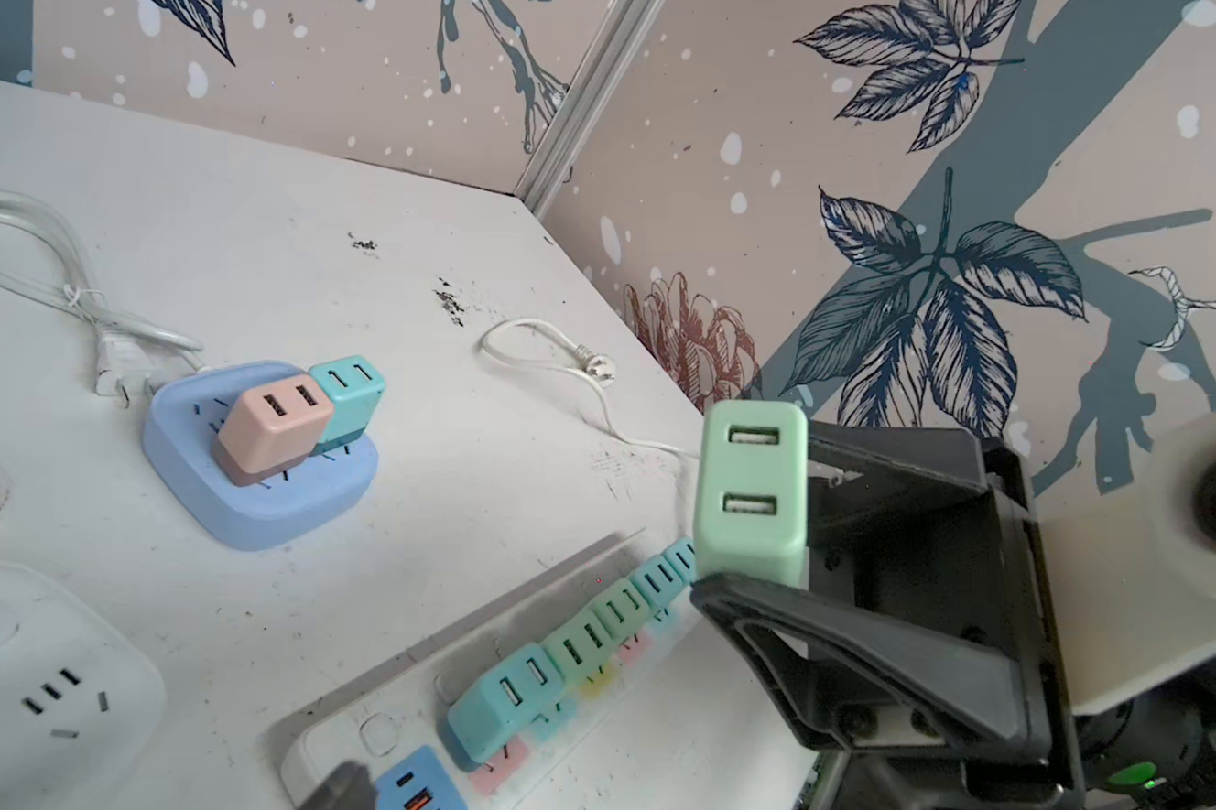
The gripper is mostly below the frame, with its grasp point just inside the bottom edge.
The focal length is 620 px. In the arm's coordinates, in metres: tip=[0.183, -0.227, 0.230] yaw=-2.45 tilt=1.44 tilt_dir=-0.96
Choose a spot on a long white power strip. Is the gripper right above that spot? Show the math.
Long white power strip: at (341, 737)
Spot straight below the gripper: below the image
Gap right in the image ≈ -0.007 m
Gap up in the image ≈ 0.098 m
Image right, in the arm's axes = (cos(yaw), sin(yaw)) = (cos(-2.45), sin(-2.45)) = (-0.770, -0.638)
Image up, in the arm's axes = (-sin(yaw), cos(yaw)) = (0.638, -0.770)
Move = gap right × image right + gap up × image up = -0.007 × (-0.770, -0.638) + 0.098 × (0.638, -0.770) = (0.068, -0.071) m
Goal = tip + move = (0.183, -0.227) + (0.068, -0.071) = (0.251, -0.298) m
Length of the move = √(0.068² + (-0.071)²) = 0.098 m
Lined up (within 0.02 m)? 0.098 ≥ 0.02, so no
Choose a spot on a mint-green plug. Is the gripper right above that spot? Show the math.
Mint-green plug: at (752, 487)
Spot straight below the gripper: below the image
Gap right in the image ≈ 0.033 m
Gap up in the image ≈ 0.070 m
Image right, in the arm's axes = (cos(yaw), sin(yaw)) = (cos(-2.45), sin(-2.45)) = (-0.770, -0.638)
Image up, in the arm's axes = (-sin(yaw), cos(yaw)) = (0.638, -0.770)
Move = gap right × image right + gap up × image up = 0.033 × (-0.770, -0.638) + 0.070 × (0.638, -0.770) = (0.019, -0.075) m
Goal = tip + move = (0.183, -0.227) + (0.019, -0.075) = (0.202, -0.302) m
Length of the move = √(0.019² + (-0.075)²) = 0.077 m
Lined up (within 0.02 m)? 0.077 ≥ 0.02, so no
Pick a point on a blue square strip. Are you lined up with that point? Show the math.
Blue square strip: at (258, 515)
Spot straight below the gripper: below the image
Gap right in the image ≈ -0.080 m
Gap up in the image ≈ 0.184 m
Image right, in the arm's axes = (cos(yaw), sin(yaw)) = (cos(-2.45), sin(-2.45)) = (-0.770, -0.638)
Image up, in the arm's axes = (-sin(yaw), cos(yaw)) = (0.638, -0.770)
Move = gap right × image right + gap up × image up = -0.080 × (-0.770, -0.638) + 0.184 × (0.638, -0.770) = (0.179, -0.091) m
Goal = tip + move = (0.183, -0.227) + (0.179, -0.091) = (0.362, -0.318) m
Length of the move = √(0.179² + (-0.091)²) = 0.201 m
Lined up (within 0.02 m)? 0.201 ≥ 0.02, so no
